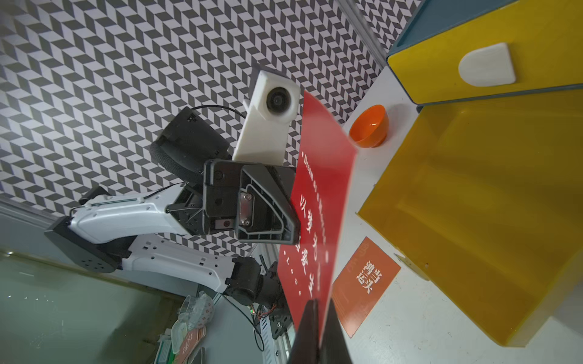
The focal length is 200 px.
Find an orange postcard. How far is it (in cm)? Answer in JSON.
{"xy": [369, 272], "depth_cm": 36.1}
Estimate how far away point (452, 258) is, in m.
0.240
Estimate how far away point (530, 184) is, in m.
0.216
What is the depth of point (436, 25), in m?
0.178
